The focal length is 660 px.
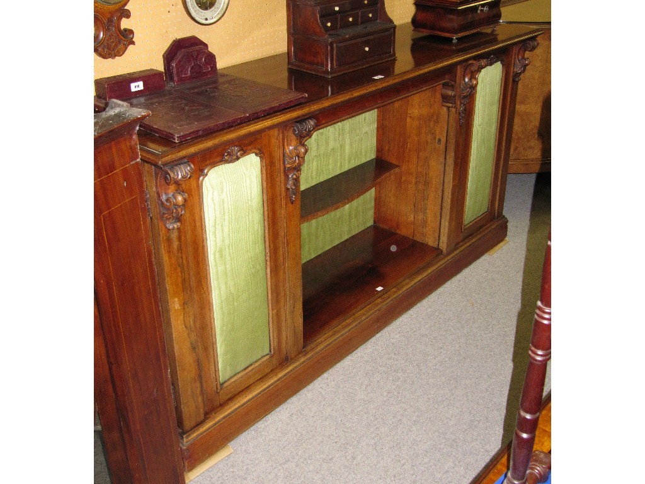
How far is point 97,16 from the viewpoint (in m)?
2.23

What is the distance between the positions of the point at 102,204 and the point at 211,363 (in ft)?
3.57

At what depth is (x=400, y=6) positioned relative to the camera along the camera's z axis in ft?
11.8

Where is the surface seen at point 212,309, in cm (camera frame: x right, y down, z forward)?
(-40, 24, 240)

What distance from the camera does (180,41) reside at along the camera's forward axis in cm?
236

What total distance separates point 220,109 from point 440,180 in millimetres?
1619

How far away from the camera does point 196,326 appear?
7.72 ft

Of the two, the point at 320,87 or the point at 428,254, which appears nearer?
the point at 320,87

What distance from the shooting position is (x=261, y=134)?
7.47ft

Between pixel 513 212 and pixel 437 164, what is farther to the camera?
pixel 513 212

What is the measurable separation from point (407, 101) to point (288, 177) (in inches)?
49.4

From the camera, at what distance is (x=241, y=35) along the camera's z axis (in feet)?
9.04

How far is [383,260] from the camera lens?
3.56m

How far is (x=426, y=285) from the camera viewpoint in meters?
3.55

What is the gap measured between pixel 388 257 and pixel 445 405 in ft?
3.16

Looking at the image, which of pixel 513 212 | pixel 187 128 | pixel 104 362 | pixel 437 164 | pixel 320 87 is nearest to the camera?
pixel 104 362

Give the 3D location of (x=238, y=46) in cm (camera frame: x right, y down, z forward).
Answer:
(-35, -82, 276)

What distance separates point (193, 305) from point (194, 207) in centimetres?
37

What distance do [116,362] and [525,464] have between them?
108cm

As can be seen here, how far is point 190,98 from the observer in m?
2.29

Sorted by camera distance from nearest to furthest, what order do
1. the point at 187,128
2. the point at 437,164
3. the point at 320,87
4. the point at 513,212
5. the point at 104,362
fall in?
the point at 104,362 → the point at 187,128 → the point at 320,87 → the point at 437,164 → the point at 513,212

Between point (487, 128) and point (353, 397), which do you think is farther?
point (487, 128)

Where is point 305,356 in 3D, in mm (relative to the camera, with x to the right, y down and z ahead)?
(-73, 499, 2875)
